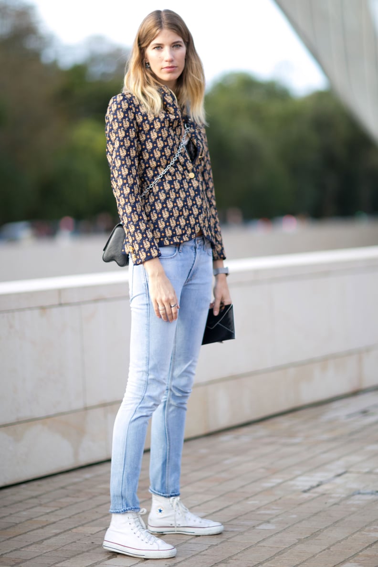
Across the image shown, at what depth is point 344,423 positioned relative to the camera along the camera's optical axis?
11602 millimetres

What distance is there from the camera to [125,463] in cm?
662

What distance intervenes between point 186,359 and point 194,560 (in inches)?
34.3

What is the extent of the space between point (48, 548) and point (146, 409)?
0.81 meters

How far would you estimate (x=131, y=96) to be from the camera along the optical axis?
6.55 meters

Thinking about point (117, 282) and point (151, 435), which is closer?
point (151, 435)

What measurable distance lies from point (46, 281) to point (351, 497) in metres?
3.33

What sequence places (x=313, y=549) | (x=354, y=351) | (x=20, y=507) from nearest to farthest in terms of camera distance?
(x=313, y=549), (x=20, y=507), (x=354, y=351)

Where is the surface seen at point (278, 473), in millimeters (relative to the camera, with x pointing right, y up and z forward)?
(483, -1030, 9258)

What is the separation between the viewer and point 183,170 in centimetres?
672

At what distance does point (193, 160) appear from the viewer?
6887 mm

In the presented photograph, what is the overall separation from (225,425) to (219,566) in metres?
5.24

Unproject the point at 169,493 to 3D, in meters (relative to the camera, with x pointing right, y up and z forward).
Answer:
(-0.08, -0.88, 7.13)

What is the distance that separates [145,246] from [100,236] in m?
62.2

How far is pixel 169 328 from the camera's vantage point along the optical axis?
660 cm

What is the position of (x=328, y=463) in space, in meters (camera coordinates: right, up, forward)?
(0.78, -1.01, 9.54)

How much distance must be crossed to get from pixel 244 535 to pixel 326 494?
1.26 meters

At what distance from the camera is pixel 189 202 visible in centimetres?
666

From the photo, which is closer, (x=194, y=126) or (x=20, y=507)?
(x=194, y=126)

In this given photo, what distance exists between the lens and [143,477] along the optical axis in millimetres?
9328

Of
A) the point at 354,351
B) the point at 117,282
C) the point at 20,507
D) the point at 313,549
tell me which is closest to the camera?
the point at 313,549

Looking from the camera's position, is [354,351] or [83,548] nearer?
[83,548]

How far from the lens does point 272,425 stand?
11727mm
